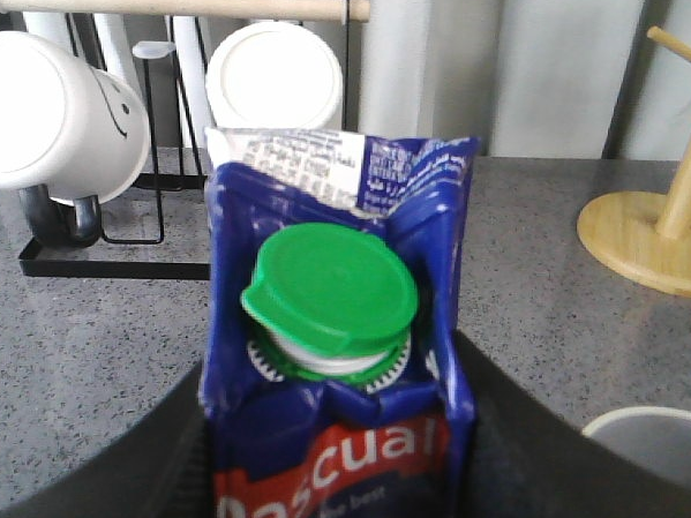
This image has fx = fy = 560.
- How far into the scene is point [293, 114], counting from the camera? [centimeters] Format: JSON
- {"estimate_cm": 29.7}
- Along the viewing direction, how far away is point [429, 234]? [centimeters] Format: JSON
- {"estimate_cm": 10.6}
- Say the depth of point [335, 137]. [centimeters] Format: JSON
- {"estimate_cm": 11.3}
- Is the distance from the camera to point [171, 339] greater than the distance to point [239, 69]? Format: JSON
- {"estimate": true}
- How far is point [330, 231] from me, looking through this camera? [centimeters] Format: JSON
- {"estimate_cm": 10.5}
